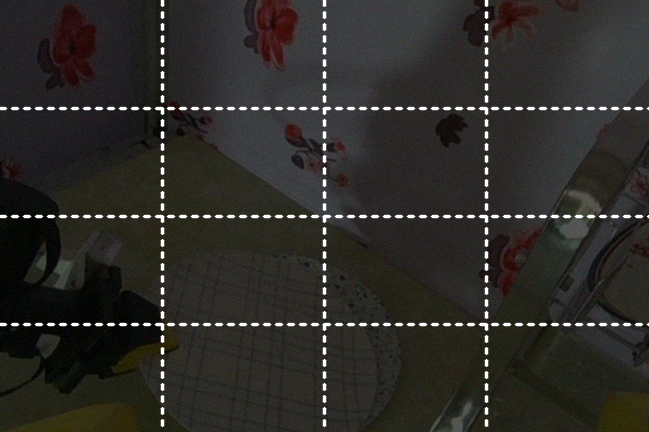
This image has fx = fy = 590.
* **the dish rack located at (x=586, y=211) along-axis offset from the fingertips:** 6.7 inches
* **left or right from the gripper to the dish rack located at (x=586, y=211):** right
